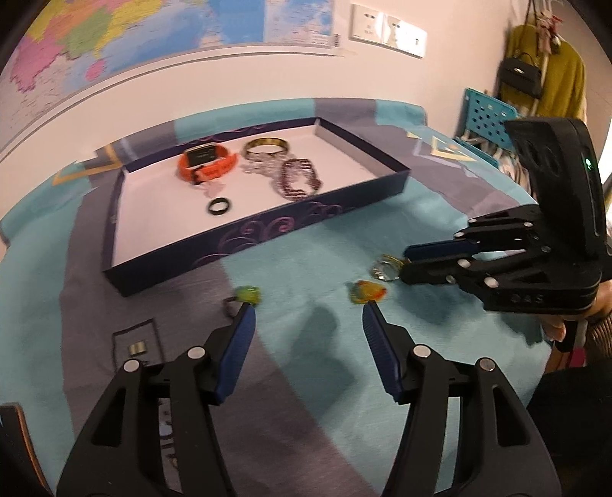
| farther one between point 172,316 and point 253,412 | point 172,316 |
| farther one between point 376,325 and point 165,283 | point 165,283 |
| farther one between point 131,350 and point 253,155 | point 253,155 |
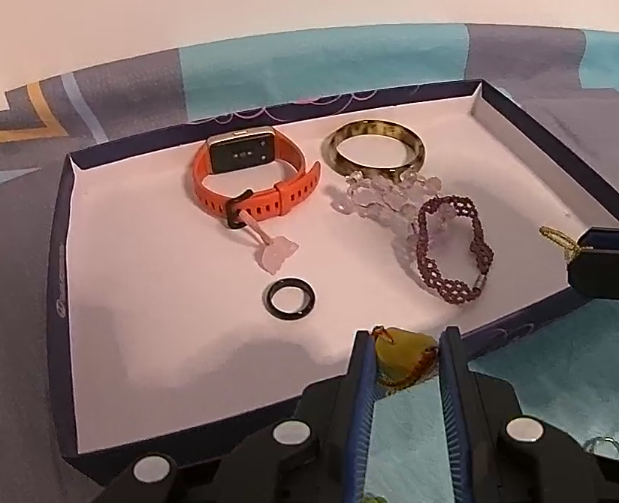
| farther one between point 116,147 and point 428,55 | point 428,55 |
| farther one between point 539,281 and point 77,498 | point 539,281 |
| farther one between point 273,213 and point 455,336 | point 273,213 |
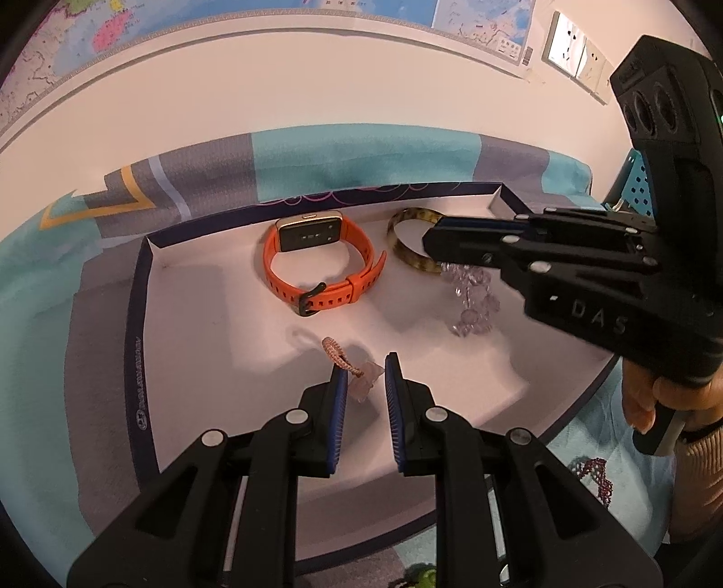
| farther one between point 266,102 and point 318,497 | point 266,102 |
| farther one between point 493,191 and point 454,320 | point 493,191 |
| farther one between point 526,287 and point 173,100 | point 173,100 |
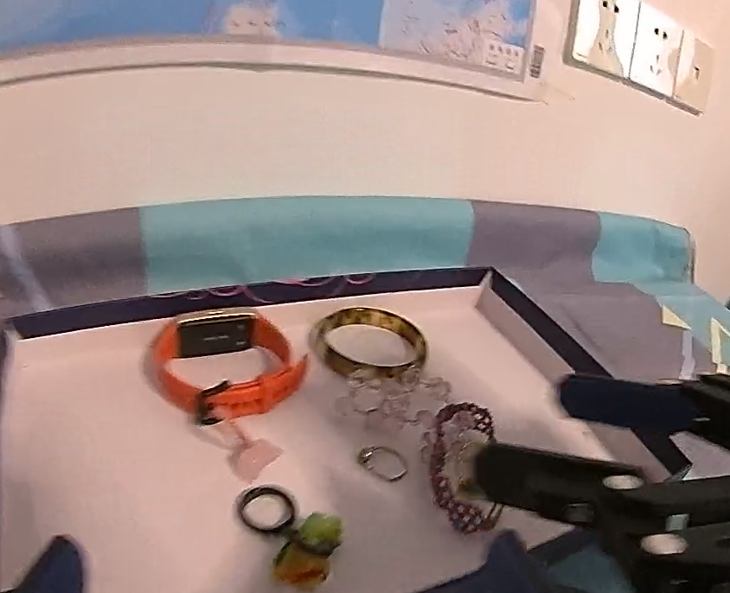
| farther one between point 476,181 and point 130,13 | point 476,181 |
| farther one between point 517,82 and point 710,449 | point 517,82 |
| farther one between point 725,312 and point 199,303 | point 725,312 |
